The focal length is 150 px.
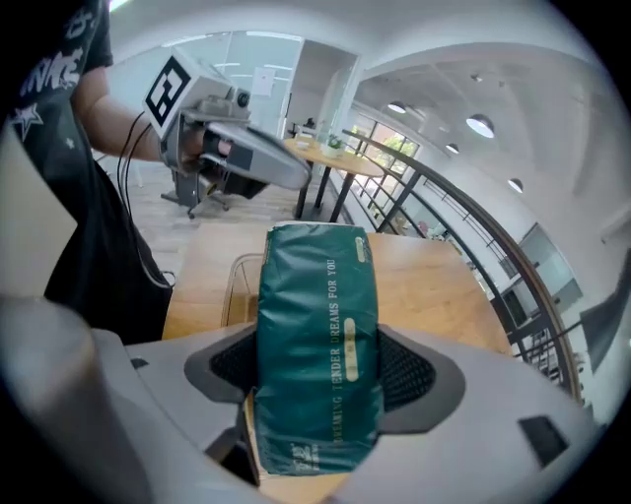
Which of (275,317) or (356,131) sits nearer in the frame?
(275,317)

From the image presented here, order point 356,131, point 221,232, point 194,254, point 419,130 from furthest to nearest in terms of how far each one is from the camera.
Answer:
point 356,131 → point 419,130 → point 221,232 → point 194,254

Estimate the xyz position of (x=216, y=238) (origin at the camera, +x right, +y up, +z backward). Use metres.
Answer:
(-0.222, 0.028, -0.294)

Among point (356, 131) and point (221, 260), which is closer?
point (221, 260)

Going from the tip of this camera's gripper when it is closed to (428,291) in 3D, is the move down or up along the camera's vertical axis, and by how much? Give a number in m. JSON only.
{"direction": "down", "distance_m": 0.059}

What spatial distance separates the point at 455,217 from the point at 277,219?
6.273 meters

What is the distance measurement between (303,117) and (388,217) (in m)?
5.017

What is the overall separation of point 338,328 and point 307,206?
1.916m

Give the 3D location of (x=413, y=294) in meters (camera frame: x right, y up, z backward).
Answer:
(0.241, -0.109, -0.330)

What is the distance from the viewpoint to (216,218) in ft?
4.556

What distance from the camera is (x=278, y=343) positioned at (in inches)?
2.66

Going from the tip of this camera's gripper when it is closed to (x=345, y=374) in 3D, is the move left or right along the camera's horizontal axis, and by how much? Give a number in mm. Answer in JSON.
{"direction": "right", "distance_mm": 21}

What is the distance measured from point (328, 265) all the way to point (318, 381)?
0.212 feet

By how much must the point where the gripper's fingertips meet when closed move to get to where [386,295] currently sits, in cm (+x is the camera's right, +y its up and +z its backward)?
(16.2, -4.6, -20.3)

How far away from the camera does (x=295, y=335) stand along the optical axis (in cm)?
7.0

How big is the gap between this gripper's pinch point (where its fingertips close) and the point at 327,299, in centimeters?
3.8

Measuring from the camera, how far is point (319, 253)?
3.77 inches

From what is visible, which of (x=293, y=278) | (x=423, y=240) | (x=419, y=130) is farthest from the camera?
(x=419, y=130)

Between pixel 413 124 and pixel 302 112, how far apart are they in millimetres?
3628

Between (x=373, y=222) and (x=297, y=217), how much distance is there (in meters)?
0.879

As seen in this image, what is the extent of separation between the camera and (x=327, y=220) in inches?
70.73

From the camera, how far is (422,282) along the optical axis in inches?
14.53

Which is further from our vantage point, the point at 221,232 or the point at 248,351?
the point at 221,232

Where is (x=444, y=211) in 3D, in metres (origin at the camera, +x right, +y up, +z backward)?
(4.974, 1.580, -4.749)

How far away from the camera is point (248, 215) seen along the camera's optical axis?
153.9cm

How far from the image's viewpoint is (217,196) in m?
1.594

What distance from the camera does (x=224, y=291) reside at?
9.01 inches
